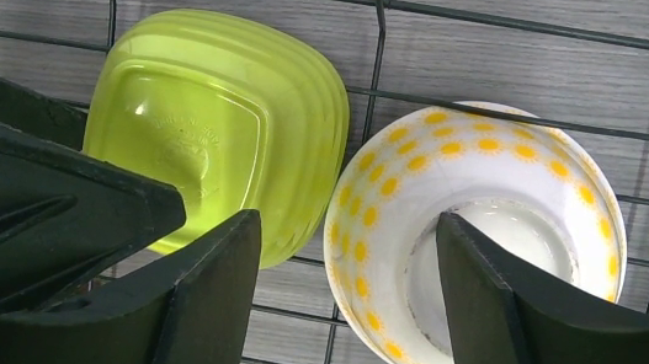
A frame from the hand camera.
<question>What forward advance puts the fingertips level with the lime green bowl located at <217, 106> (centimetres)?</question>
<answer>3.2 cm</answer>
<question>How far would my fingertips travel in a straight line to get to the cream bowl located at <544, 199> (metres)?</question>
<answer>0.073 m</answer>
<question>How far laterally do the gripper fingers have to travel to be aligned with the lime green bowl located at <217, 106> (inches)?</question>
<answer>1.6 in left</answer>
